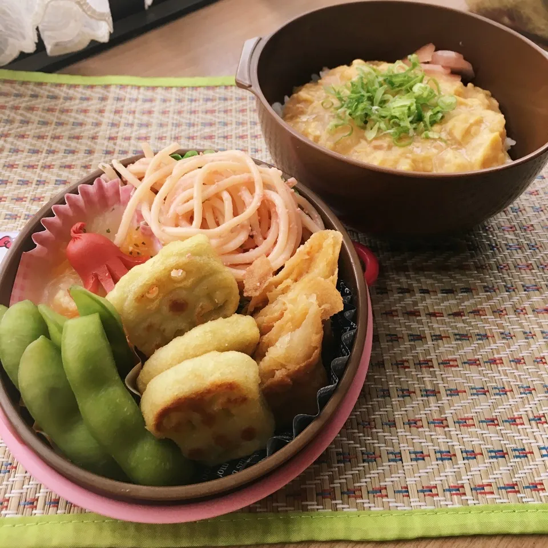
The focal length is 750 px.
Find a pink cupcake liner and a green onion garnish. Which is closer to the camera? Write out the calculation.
Pink cupcake liner: at (60, 234), depth: about 24.8 cm
Green onion garnish: at (391, 103), depth: about 28.3 cm
Depths: 24.8 < 28.3
Closer: pink cupcake liner
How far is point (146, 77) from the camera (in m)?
0.36
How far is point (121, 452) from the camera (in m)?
0.20
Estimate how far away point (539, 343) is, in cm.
26.0
